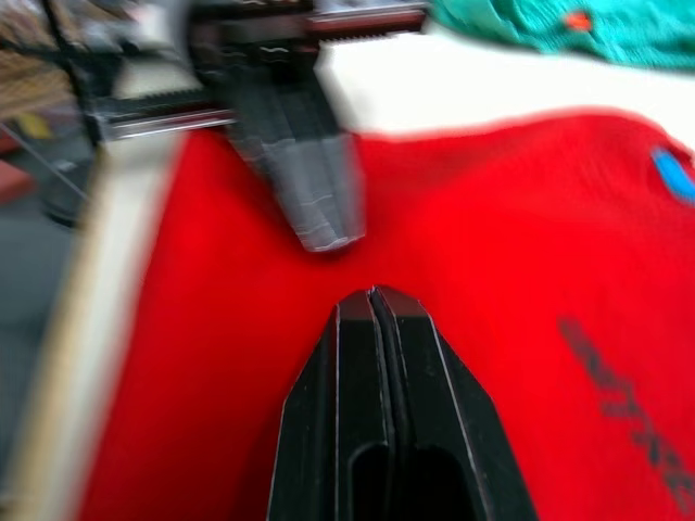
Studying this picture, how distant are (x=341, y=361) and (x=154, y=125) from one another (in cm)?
11.9

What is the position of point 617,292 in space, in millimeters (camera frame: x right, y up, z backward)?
(71, -9, -111)

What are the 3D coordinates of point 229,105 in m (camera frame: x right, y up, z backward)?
(-0.038, 0.048, -0.135)

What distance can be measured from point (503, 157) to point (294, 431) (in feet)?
0.449

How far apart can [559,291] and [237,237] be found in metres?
0.086

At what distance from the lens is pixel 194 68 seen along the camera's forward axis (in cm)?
14.1

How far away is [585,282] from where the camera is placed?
112 mm

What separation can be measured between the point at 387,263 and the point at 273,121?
0.181 feet

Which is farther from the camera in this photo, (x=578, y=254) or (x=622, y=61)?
(x=622, y=61)

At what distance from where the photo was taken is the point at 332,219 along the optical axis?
0.367 feet

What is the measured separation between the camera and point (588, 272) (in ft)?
0.379

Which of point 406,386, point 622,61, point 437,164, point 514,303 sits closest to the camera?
point 406,386

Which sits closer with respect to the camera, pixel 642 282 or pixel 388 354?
pixel 388 354

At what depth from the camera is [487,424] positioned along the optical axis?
60 mm

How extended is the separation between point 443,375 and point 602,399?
47 millimetres

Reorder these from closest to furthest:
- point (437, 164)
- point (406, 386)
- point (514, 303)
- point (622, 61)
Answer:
point (406, 386)
point (514, 303)
point (437, 164)
point (622, 61)

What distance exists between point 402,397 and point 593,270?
83 millimetres

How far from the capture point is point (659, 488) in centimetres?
7.9

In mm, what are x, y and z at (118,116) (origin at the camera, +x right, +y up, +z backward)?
(-76, 47, -139)

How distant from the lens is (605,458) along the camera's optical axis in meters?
0.082

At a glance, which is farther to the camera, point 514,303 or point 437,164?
point 437,164

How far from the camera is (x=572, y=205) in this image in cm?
14.2

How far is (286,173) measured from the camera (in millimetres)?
114
